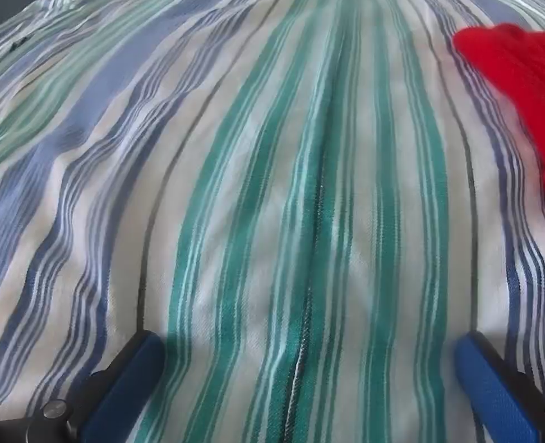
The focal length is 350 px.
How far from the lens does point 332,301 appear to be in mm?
91

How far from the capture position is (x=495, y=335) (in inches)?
3.11

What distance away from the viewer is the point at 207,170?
0.127 m

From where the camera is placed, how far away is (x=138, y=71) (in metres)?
0.200

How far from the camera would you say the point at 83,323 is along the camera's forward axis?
0.315ft

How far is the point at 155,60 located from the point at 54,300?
0.167 metres

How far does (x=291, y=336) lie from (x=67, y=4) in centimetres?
80.7

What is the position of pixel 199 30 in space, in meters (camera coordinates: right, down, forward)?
(-0.057, -0.142, 0.227)

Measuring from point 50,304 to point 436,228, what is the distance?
0.439 ft

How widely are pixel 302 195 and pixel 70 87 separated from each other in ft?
0.695

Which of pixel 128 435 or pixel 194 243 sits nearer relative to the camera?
pixel 128 435

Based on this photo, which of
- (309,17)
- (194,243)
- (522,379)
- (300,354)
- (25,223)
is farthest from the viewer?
(309,17)

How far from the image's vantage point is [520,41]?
0.561 ft

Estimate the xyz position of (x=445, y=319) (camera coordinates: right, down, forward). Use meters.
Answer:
(0.047, 0.027, 0.084)

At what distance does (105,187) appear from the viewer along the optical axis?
13.2cm

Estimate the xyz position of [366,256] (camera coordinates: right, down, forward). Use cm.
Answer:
(2.7, 1.0, 9.8)

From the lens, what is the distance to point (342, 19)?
0.712 ft

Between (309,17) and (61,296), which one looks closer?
(61,296)

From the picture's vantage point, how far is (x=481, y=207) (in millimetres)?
107

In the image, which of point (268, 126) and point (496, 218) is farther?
point (268, 126)

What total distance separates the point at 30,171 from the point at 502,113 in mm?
250

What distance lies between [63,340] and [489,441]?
0.127m

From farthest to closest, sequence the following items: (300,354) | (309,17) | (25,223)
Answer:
(309,17) > (25,223) > (300,354)
